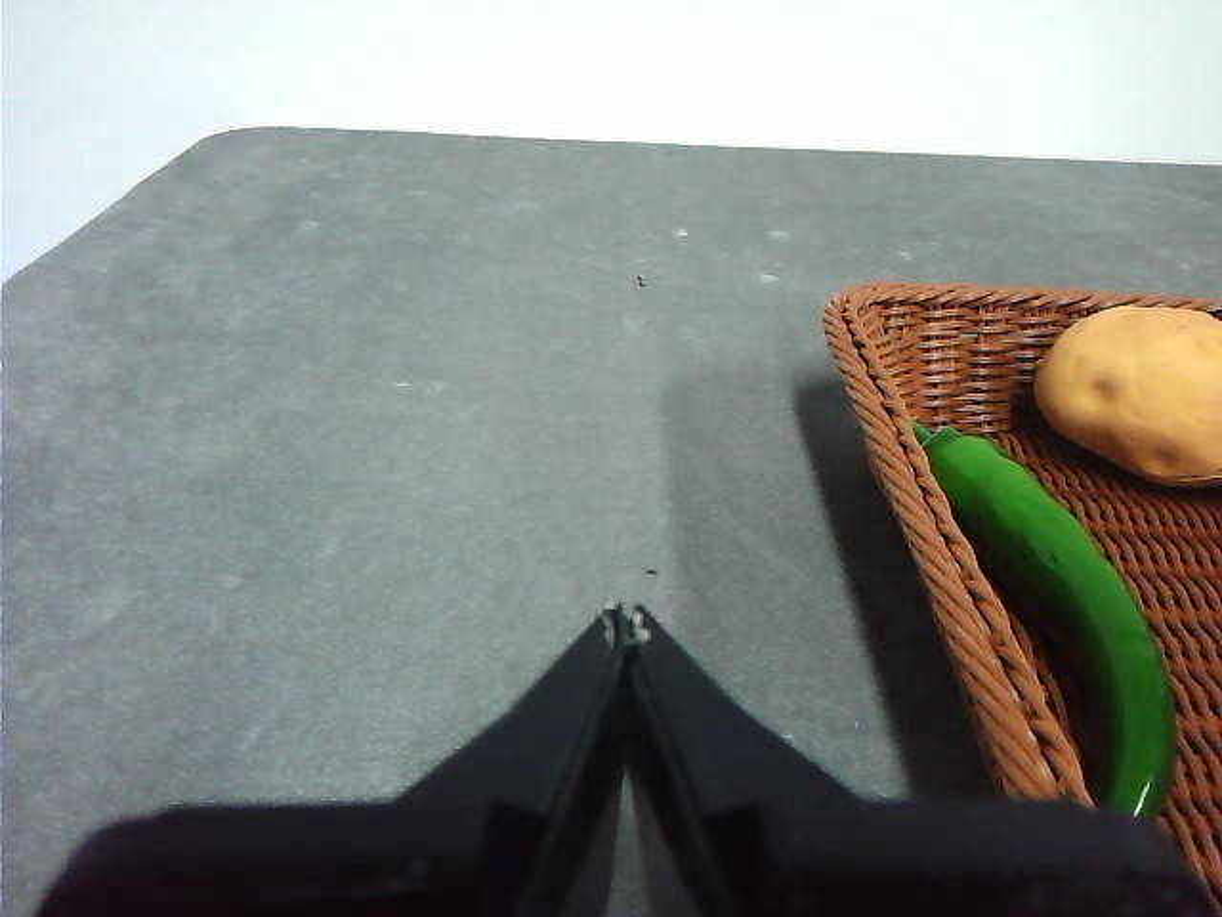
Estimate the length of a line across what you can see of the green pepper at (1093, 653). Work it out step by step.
True span ≈ 12.5 cm
Endpoints: (986, 439), (1166, 798)
Span in the image = sqrt((1166 - 986)^2 + (798 - 439)^2) = 402 px
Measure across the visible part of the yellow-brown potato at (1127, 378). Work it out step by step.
True span ≈ 6.2 cm
Endpoints: (1127, 306), (1127, 470)
Span in the image = 470 - 306 = 164 px
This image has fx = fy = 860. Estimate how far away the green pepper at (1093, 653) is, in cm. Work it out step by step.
Depth = focal length * true span / span in the image = 860 * 12.5 / 402 = 26.7 cm
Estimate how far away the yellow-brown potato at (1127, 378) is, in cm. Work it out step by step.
Depth = focal length * true span / span in the image = 860 * 6.2 / 164 = 32.5 cm
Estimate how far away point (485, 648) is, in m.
0.274
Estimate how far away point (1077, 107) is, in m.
0.724
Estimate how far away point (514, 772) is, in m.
0.083
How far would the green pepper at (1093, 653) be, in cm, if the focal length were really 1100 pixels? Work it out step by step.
Depth = focal length * true span / span in the image = 1100 * 12.5 / 402 = 34.2 cm
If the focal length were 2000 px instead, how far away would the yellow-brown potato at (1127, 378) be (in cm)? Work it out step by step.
Depth = focal length * true span / span in the image = 2000 * 6.2 / 164 = 75.6 cm
